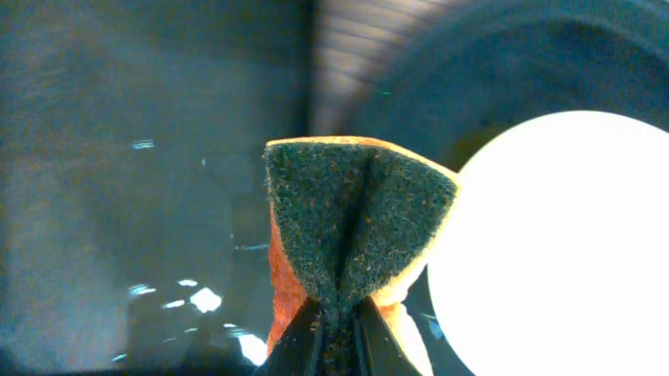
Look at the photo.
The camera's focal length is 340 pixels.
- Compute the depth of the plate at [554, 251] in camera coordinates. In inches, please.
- Around 8.5 in.
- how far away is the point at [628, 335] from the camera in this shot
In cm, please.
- Around 22.2 cm.
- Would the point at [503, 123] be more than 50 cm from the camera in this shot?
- No.
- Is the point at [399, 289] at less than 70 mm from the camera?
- No.
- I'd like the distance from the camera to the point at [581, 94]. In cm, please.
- Around 24.0 cm.
